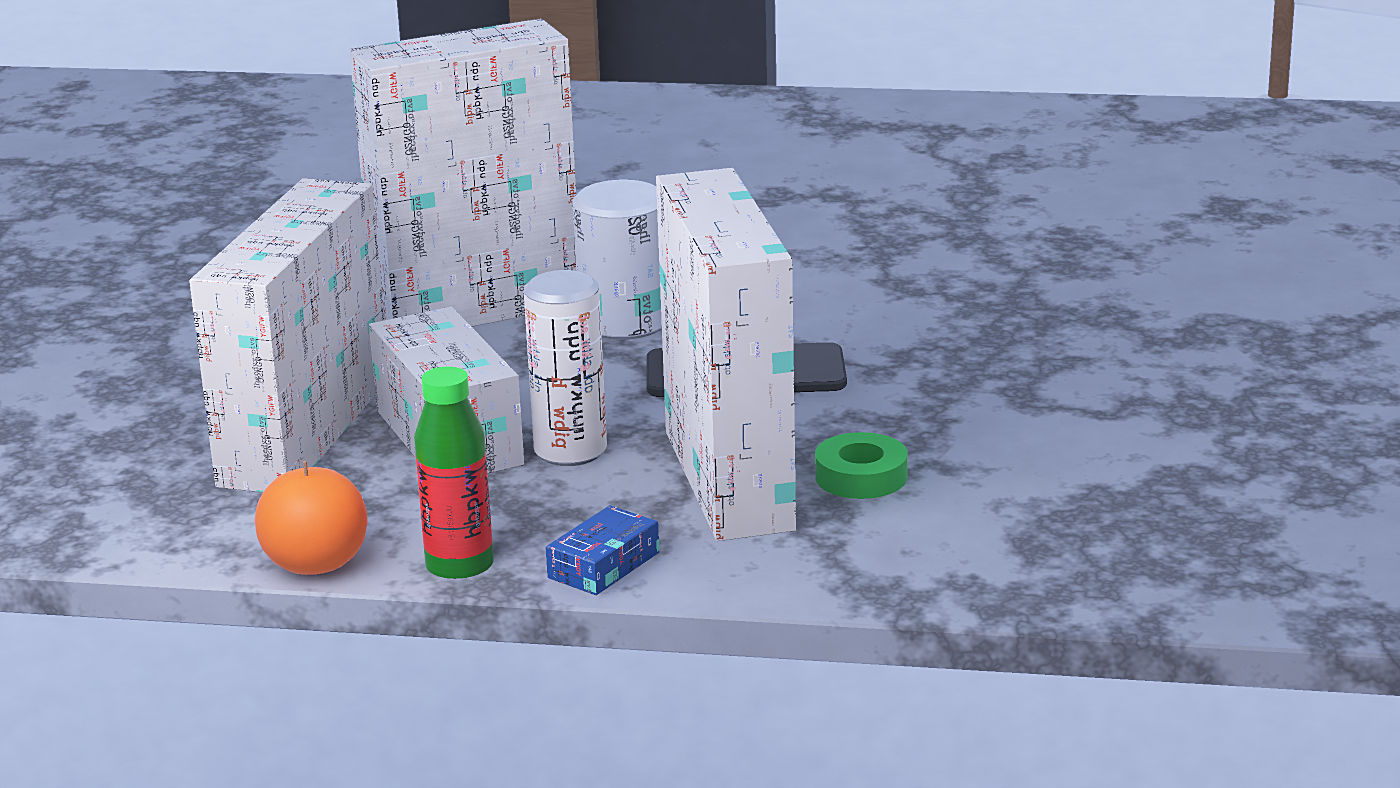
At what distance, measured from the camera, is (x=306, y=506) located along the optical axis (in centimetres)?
169.2

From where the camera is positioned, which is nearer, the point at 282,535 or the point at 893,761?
the point at 282,535

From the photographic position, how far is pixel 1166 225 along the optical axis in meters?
2.231

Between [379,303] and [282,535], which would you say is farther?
[379,303]

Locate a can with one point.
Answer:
(621, 254)

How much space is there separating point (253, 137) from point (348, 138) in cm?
9.3

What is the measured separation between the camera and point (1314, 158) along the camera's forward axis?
7.755 feet

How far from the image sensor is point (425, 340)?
1.888 m

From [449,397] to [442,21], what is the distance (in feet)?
10.106

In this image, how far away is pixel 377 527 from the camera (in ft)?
5.862

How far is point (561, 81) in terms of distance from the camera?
202.8cm

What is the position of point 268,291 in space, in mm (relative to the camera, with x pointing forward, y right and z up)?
(1767, -294, 70)

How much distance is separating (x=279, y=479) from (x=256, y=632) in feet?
5.506

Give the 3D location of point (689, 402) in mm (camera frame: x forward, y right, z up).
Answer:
(1792, -7, -6)

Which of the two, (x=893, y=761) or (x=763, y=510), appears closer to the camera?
(x=763, y=510)

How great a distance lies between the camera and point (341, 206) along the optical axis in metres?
1.888

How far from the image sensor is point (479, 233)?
205.2 cm

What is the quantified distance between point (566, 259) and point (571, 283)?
0.275 metres
